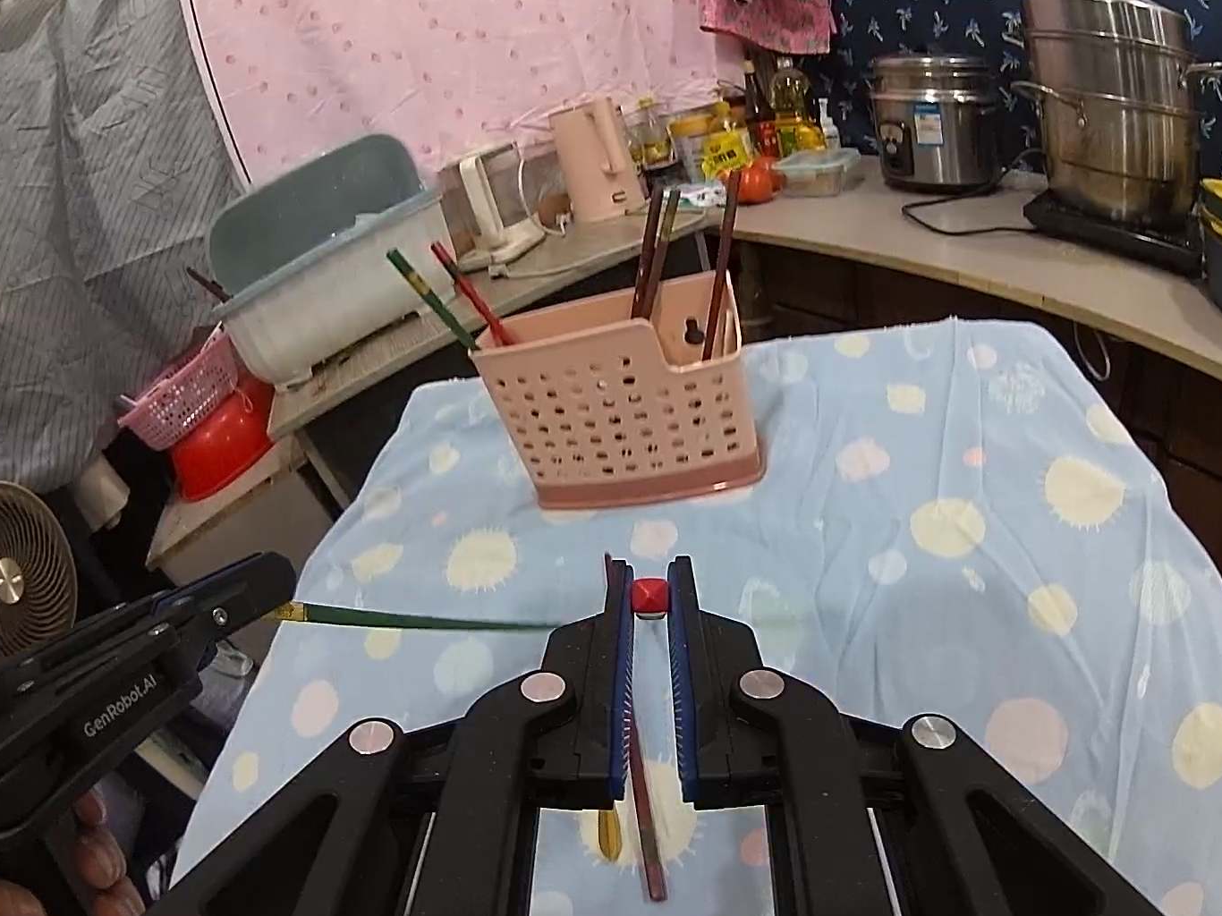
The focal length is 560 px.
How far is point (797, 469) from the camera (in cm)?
40.7
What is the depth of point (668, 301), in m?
0.40
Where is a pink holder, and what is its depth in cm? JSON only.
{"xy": [614, 411], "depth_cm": 38.2}
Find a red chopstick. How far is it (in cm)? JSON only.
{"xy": [460, 278], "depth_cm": 39.6}
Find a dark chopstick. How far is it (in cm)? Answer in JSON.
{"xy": [718, 283], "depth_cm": 37.6}
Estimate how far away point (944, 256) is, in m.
0.61
